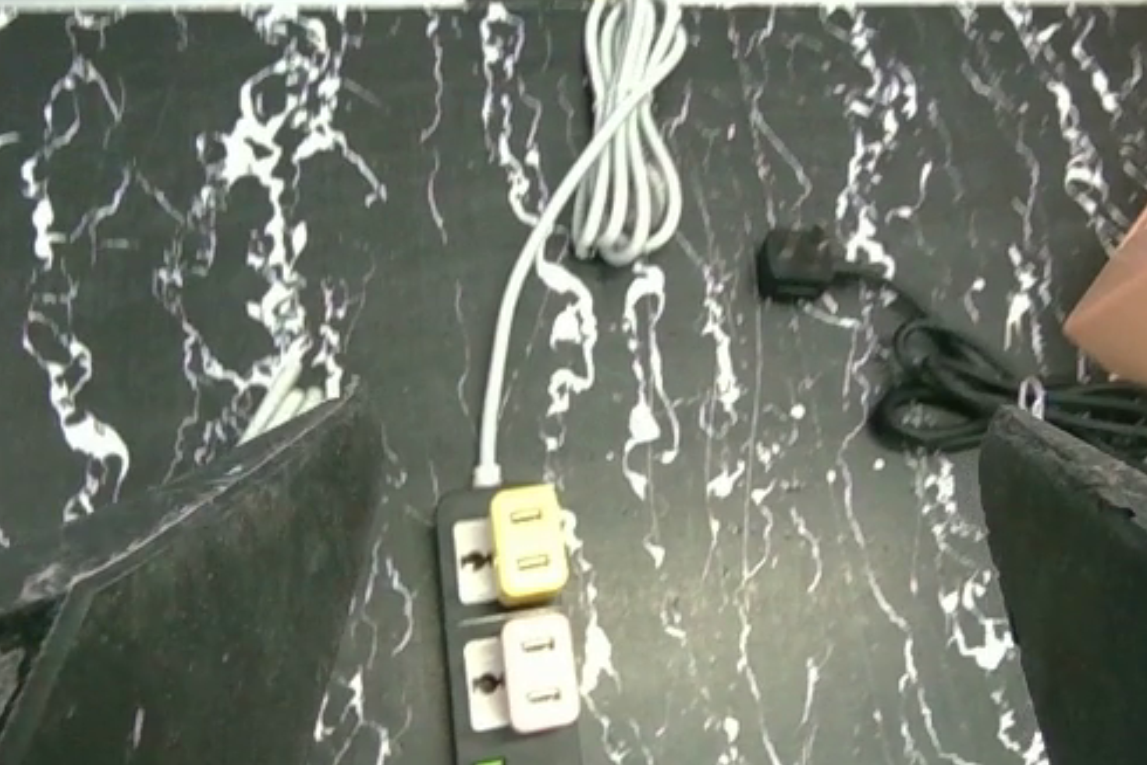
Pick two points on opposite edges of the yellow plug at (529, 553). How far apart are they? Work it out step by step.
Actual span ≈ 4.3 cm
Endpoints: (523, 488), (534, 602)
Apparent span = √((534 − 523)² + (602 − 488)²) = 115 px
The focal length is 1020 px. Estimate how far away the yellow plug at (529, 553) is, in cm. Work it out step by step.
Distance = focal length × actual span ÷ apparent span = 1020 × 4.3 ÷ 115 = 38.1 cm
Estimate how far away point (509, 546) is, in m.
0.386
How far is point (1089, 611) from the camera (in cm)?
10.7
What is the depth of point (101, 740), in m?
0.079
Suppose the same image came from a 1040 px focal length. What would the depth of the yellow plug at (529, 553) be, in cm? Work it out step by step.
Distance = focal length × actual span ÷ apparent span = 1040 × 4.3 ÷ 115 = 38.9 cm
